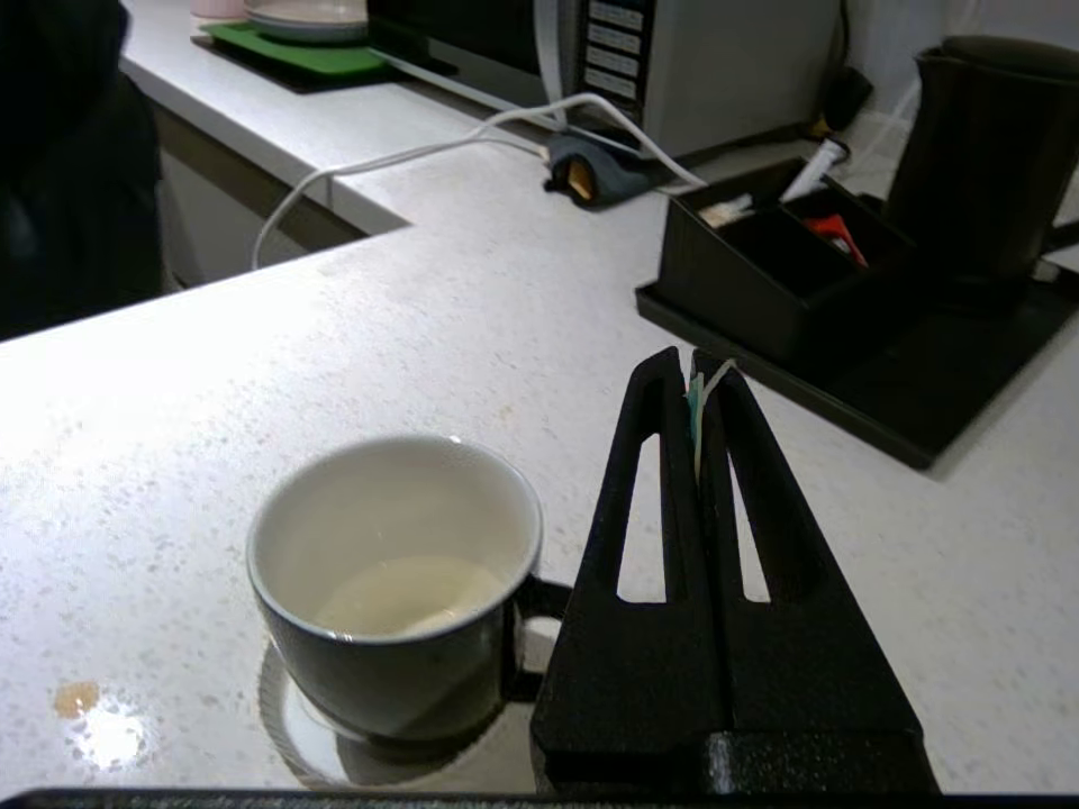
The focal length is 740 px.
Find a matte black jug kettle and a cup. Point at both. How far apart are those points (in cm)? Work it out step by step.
Matte black jug kettle: at (1018, 93), depth ≈ 48.6 cm
Cup: at (393, 541), depth ≈ 26.4 cm
Offset in the image plane ≈ 43.3 cm
Depth offset = 48.6 − 26.4 = 22.2 cm
Straight-line distance = √(offset in the image plane² + depth offset²) = √(43.3² + 22.2²) = 48.7 cm
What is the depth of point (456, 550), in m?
0.27
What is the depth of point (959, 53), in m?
0.51
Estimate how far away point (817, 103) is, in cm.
88.4
